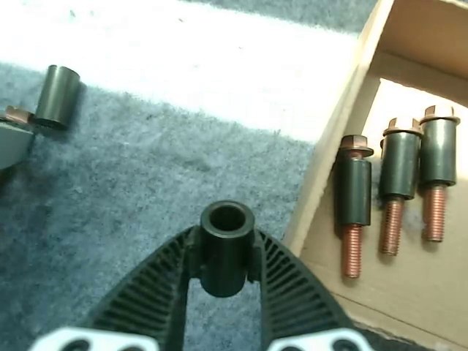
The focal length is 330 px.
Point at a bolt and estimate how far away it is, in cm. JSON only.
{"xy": [439, 122], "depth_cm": 17.9}
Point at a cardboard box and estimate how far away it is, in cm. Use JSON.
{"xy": [410, 67], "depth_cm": 20.5}
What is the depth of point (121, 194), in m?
0.191
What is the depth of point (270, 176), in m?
0.193
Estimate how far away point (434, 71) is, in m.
0.204
